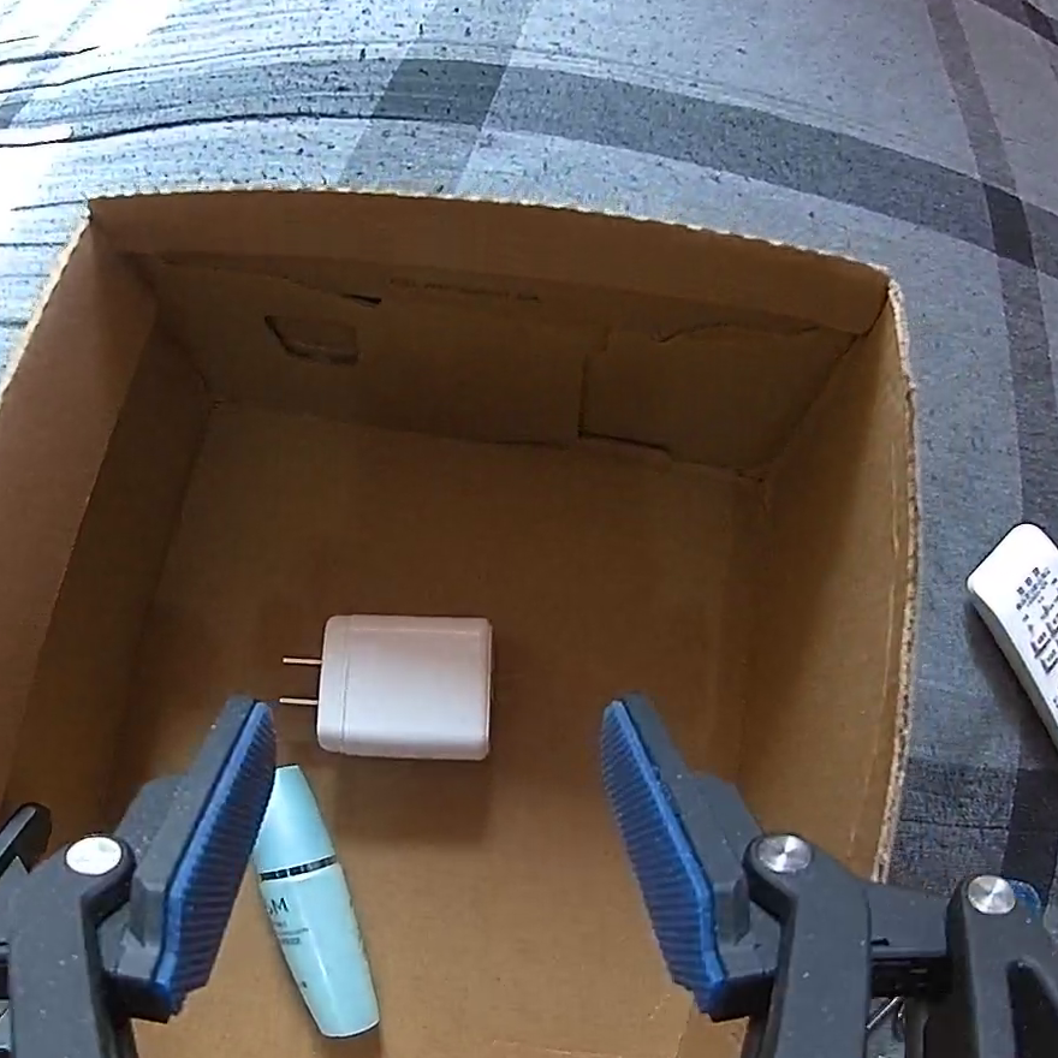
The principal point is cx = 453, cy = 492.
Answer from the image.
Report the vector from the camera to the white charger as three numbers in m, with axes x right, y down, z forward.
(-0.011, 0.046, 0.210)
